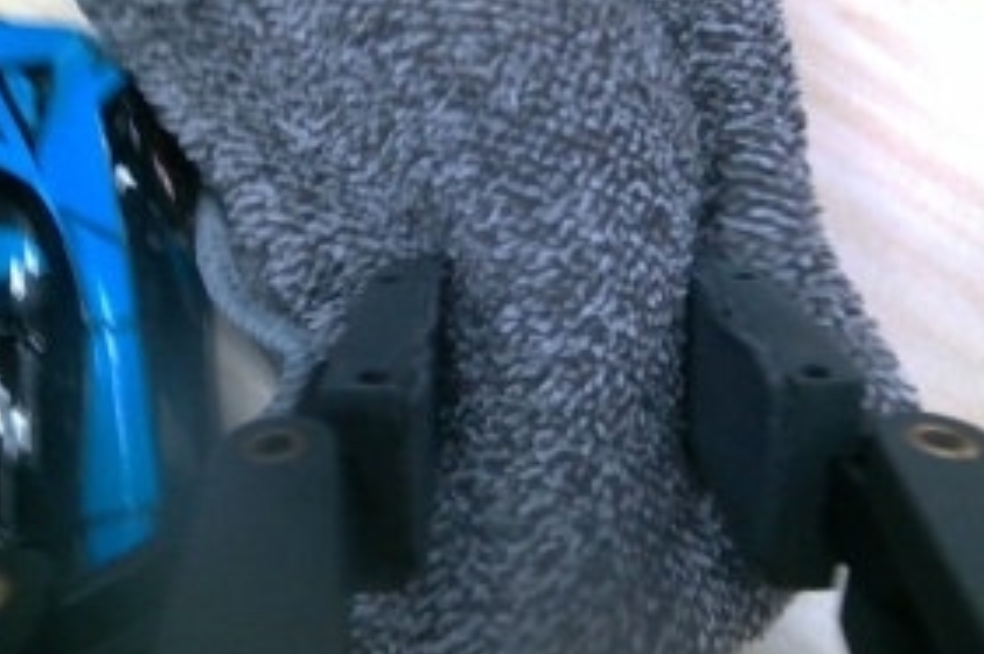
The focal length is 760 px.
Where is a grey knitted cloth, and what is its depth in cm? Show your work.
Position in the image: (523, 117)
Edge pixels: (239, 322), (795, 90)
Apparent size = sqrt((795 - 239)^2 + (322 - 90)^2) = 602 px
True size: about 8.0 cm
Depth = focal length * true size / apparent size = 760 * 8.0 / 602 = 10.1 cm
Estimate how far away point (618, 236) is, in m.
0.09
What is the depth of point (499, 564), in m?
0.09
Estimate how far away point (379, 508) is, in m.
0.07
